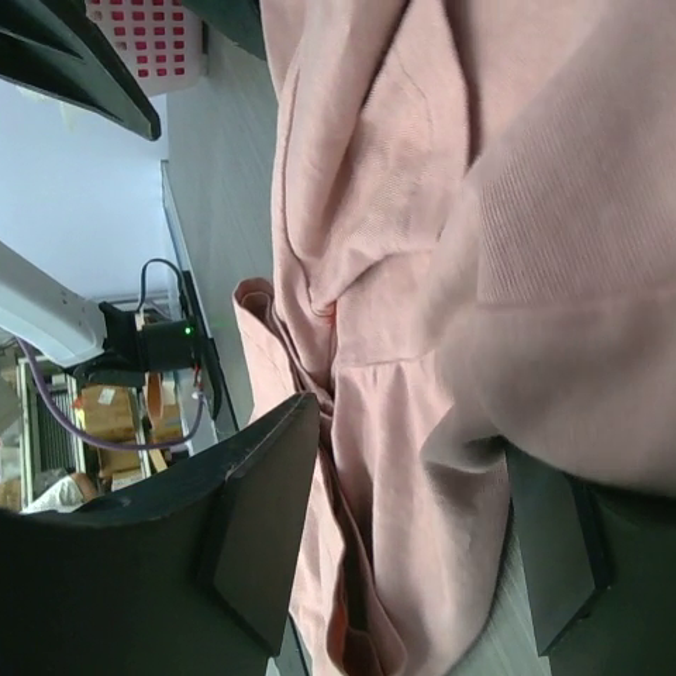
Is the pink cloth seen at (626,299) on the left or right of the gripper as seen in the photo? Right!
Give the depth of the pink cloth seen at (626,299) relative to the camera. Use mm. Around 90 millimeters.
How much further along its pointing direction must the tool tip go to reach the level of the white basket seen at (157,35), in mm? Approx. 345 millimeters.
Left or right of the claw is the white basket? Going by the photo, left.
